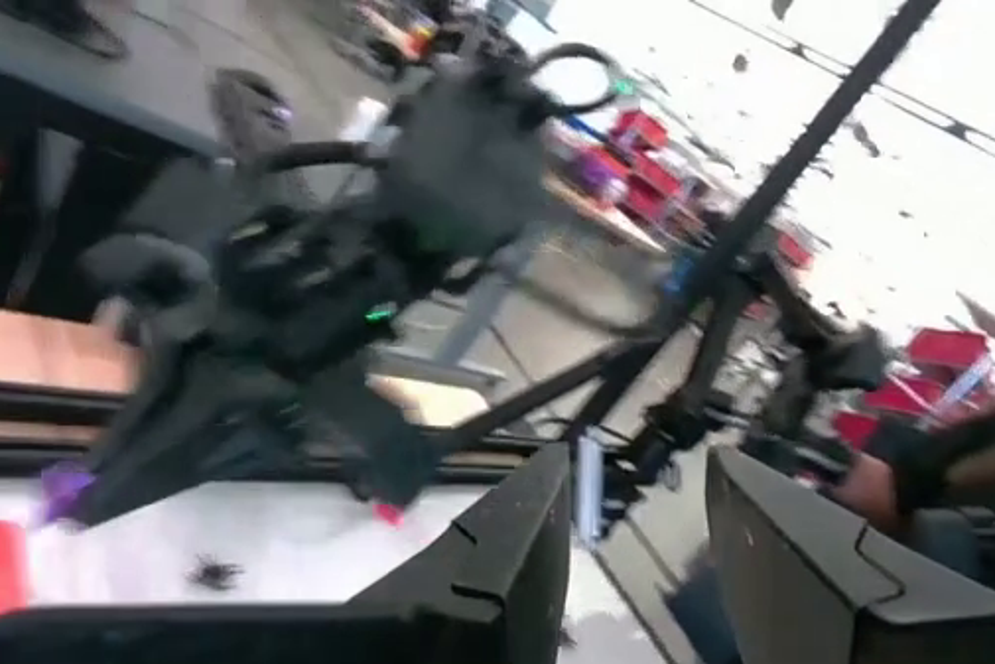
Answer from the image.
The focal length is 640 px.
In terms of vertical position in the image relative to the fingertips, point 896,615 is further down.
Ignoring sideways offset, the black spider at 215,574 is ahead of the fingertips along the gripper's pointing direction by 27 centimeters.
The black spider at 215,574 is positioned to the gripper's left.
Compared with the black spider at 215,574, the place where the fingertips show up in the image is higher.
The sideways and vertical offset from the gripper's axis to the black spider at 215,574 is 27 centimeters to the left and 24 centimeters down.
